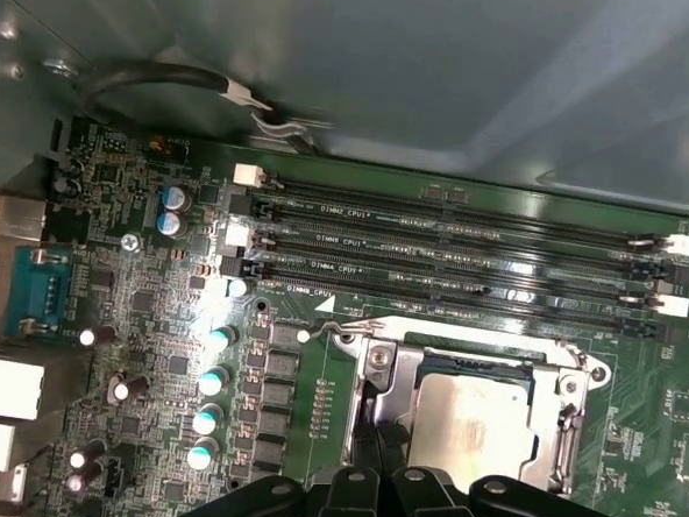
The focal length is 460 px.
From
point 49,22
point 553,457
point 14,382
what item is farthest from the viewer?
point 553,457

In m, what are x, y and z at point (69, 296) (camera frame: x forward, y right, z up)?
(0.166, -0.099, -0.014)

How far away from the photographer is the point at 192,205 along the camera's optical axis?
16.8cm

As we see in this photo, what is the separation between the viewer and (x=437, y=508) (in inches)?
3.73

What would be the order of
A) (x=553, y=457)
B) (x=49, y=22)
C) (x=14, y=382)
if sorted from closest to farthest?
(x=49, y=22) < (x=14, y=382) < (x=553, y=457)

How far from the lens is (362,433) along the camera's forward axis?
15.2 centimetres

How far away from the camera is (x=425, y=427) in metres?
0.161

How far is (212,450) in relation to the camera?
0.533 ft

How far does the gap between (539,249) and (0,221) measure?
0.179 m

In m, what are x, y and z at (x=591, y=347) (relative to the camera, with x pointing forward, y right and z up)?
(0.169, 0.092, -0.033)

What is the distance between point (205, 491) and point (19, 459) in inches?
2.39

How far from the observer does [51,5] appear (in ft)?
0.292

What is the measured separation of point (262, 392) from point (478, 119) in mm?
112

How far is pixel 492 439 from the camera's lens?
160 mm

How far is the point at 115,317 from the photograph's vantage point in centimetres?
16.7

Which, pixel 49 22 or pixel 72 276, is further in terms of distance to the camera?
pixel 72 276

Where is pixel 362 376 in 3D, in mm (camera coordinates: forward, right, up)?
(162, 6, -42)

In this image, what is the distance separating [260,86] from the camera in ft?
0.407

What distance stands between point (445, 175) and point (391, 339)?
2.47 inches

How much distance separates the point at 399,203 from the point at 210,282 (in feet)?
0.243

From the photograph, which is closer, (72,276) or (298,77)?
(298,77)

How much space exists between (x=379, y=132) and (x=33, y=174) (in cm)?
11.8
